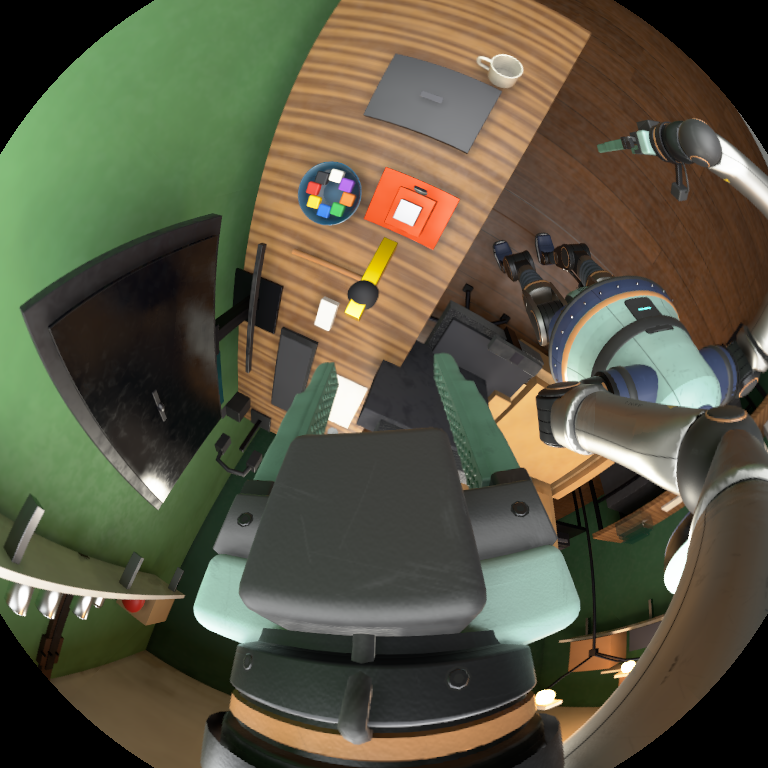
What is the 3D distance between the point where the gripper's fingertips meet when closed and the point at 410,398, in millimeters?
743

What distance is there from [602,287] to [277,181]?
36.67 inches

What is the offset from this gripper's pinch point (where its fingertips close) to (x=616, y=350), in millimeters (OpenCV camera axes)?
(413, -51, 183)

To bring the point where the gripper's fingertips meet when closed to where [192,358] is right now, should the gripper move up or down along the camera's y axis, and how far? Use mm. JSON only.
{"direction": "up", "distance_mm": 60}

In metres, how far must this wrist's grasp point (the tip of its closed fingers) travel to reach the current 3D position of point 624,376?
0.38

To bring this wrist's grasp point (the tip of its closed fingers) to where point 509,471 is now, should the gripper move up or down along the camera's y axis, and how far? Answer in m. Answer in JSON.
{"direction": "down", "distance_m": 0.036}

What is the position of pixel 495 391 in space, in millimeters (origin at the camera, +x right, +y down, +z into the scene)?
(526, 35, 1199)

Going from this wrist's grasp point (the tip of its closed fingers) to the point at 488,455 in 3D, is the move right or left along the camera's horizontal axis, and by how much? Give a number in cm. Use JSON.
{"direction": "right", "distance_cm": 3.4}

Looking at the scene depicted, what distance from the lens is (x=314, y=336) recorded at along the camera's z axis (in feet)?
3.26

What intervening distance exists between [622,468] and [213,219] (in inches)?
133.39

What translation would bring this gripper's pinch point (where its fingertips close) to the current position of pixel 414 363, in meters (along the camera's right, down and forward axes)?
(0.119, -0.072, 0.884)

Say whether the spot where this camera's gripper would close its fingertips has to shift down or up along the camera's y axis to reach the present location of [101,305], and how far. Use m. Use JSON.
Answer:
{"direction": "up", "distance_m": 0.117}

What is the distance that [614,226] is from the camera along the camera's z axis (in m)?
0.96

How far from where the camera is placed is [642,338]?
30.9 cm

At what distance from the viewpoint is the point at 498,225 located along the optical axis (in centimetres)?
120.2

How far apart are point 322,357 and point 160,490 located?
782 millimetres

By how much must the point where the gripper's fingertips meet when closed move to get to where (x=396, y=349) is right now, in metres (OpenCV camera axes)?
(0.044, -0.114, 0.786)

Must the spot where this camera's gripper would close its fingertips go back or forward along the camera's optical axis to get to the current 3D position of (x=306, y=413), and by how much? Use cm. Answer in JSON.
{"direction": "back", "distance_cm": 5.2}

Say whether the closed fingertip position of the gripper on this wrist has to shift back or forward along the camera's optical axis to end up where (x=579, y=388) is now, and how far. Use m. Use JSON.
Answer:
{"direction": "forward", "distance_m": 0.134}

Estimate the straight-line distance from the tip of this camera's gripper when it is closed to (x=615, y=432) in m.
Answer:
0.25
